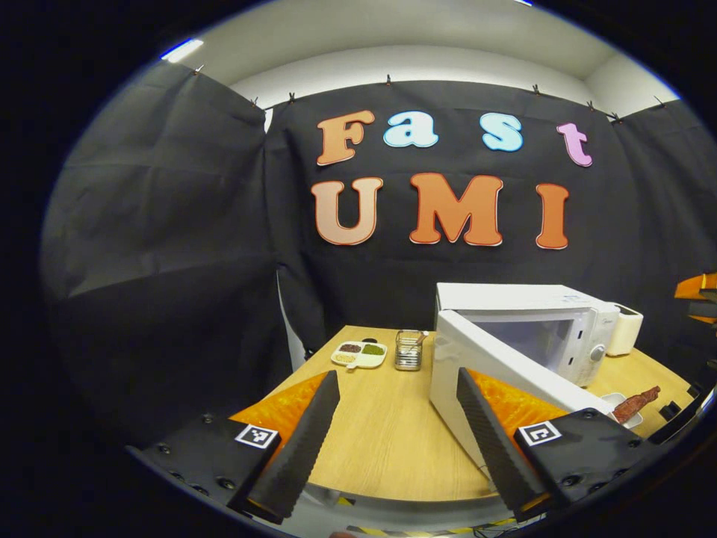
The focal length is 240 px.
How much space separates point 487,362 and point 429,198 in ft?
2.514

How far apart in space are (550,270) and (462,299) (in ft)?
2.053

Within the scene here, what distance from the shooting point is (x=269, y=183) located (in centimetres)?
112.9

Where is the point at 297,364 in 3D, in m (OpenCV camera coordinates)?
(-0.379, 0.634, 1.294)

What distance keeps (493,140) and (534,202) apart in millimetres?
350

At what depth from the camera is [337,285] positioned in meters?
1.084

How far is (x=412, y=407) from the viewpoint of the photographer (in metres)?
0.444

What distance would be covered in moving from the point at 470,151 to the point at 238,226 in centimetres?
105.0

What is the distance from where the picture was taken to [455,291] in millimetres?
556

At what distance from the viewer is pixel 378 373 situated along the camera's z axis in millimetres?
610

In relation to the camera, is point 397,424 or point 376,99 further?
point 376,99

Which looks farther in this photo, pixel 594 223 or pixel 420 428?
pixel 594 223

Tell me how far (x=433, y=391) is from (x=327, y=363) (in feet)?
1.144

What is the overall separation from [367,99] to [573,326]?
1310 millimetres

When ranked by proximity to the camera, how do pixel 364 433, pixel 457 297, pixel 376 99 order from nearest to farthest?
pixel 364 433
pixel 457 297
pixel 376 99

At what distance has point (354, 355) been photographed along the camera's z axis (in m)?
0.692

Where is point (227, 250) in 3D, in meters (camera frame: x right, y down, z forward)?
(-0.547, -0.087, 0.887)

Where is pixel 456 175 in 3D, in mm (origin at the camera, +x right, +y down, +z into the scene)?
(372, -420, 816)

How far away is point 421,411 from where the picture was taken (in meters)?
0.427

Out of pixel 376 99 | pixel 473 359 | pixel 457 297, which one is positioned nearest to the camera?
pixel 473 359

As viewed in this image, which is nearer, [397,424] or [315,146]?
[397,424]

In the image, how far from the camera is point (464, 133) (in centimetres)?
78.7

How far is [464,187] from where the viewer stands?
81.3 cm
